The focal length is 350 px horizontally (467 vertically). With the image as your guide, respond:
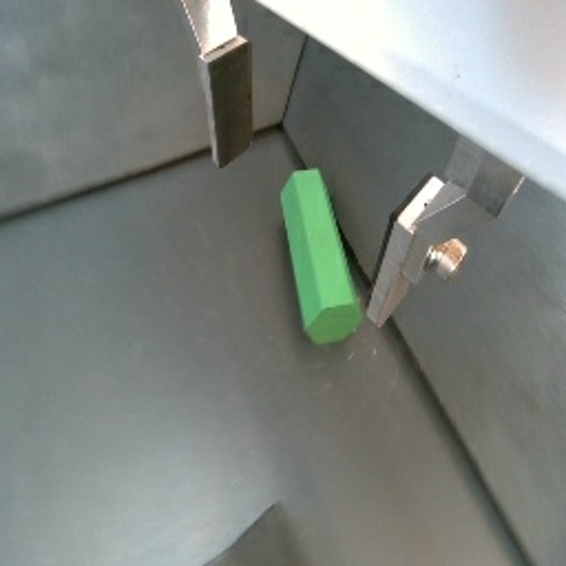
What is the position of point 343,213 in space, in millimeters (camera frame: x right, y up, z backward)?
(57, 46, -291)

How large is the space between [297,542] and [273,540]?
0.04 metres

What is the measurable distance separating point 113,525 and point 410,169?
26.3 centimetres

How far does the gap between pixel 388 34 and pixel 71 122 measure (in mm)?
301

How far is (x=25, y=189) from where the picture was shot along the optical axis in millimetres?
289

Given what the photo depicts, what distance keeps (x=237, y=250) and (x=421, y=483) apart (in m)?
0.18

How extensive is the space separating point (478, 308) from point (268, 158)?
0.21 meters

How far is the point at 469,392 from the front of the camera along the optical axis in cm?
21.4

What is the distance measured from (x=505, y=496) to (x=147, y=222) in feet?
0.96

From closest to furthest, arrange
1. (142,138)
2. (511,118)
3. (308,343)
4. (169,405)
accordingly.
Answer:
(511,118) → (169,405) → (308,343) → (142,138)

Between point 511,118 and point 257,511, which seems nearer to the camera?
point 511,118

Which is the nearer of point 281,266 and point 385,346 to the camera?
point 385,346

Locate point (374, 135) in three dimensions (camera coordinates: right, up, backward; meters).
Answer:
(0.081, 0.092, -0.282)

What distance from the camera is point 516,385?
0.20m

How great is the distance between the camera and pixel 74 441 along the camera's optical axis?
0.704 feet

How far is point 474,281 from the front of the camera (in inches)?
8.71

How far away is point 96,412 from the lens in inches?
8.78

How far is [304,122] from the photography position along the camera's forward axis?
1.100ft

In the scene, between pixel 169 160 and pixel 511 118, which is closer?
pixel 511 118

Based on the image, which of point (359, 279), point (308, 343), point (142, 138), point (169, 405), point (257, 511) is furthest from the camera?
point (142, 138)

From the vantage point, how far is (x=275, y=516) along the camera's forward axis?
0.17 meters

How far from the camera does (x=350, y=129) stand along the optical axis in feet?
0.98

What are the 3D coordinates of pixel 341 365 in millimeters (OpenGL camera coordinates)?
(46, -43, -245)
